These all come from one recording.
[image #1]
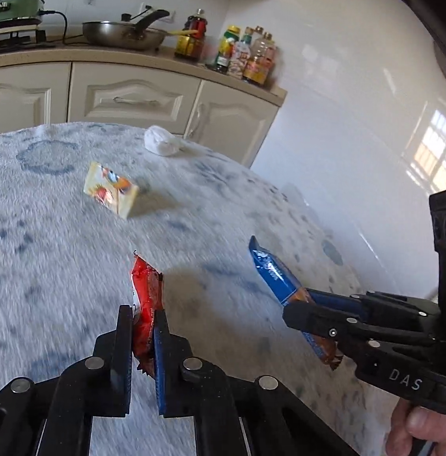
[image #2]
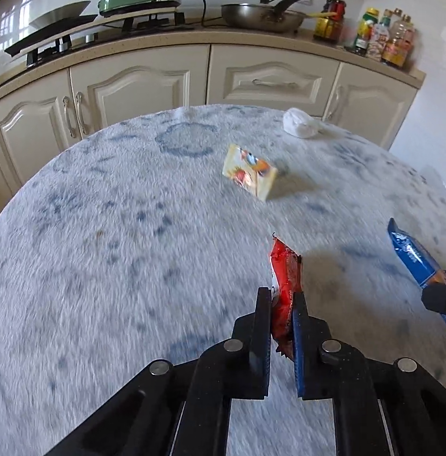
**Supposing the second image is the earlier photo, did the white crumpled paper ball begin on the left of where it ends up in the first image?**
No.

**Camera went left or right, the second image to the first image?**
Right.

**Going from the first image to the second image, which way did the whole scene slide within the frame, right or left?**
Right.

